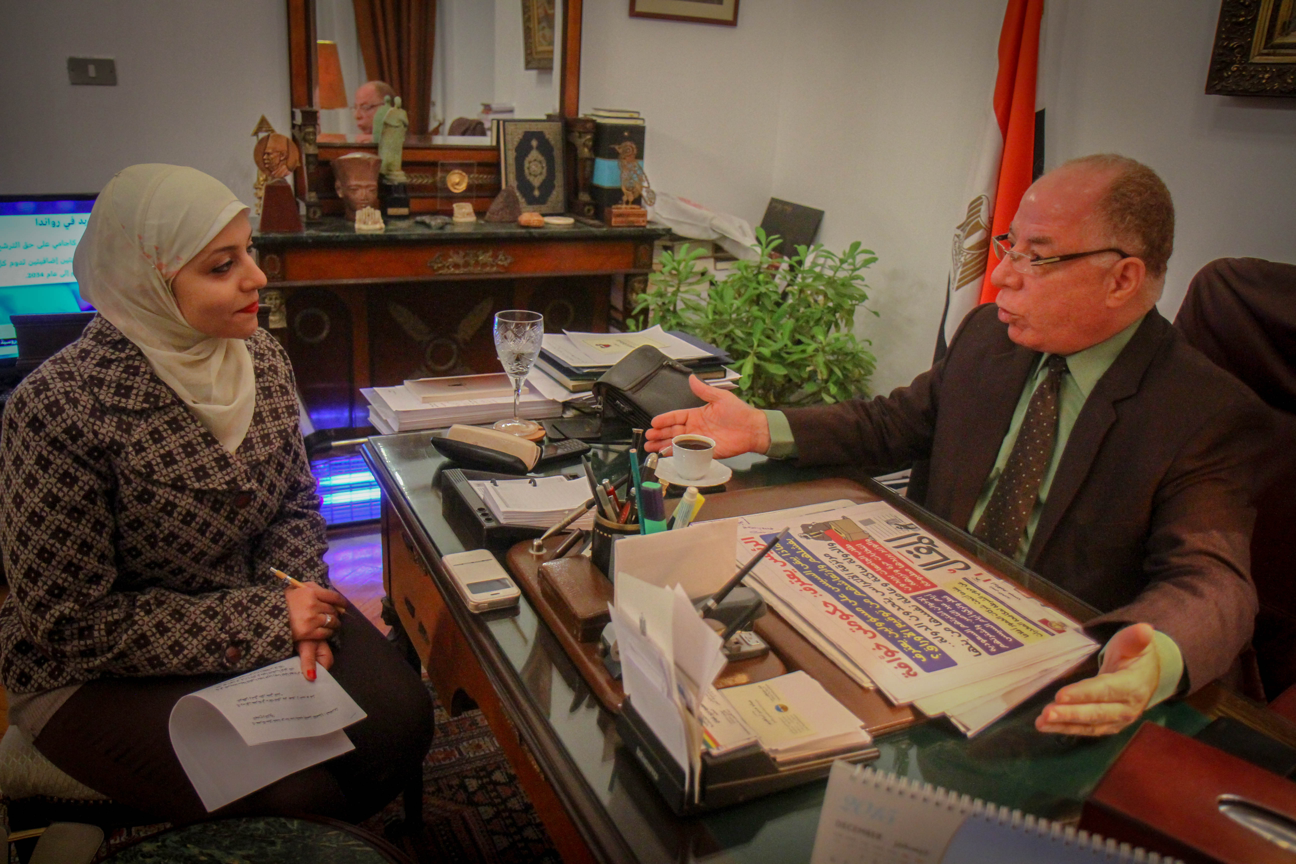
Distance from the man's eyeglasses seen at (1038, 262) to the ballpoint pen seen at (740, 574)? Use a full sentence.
The Euclidean distance from the ballpoint pen seen at (740, 574) to the man's eyeglasses seen at (1038, 262) measures 0.7 m.
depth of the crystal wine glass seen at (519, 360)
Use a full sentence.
Relative to the camera, the crystal wine glass seen at (519, 360) sits at a depth of 1.7 m.
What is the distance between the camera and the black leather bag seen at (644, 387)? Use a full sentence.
Measured from the camera, the black leather bag seen at (644, 387) is 1.7 m away.
